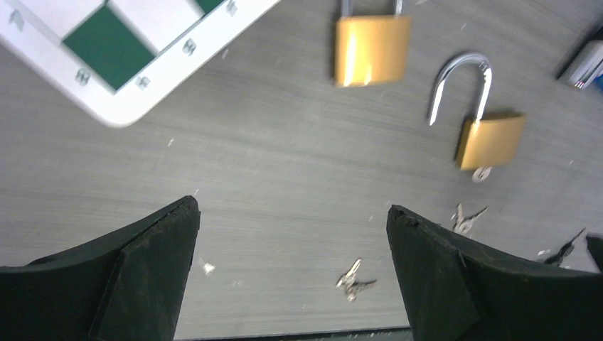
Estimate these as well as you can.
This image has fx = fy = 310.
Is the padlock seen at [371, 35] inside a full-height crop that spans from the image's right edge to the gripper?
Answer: Yes.
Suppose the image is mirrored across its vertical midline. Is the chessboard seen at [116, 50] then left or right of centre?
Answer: Right.
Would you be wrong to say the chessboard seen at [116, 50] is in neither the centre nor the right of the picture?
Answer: No.
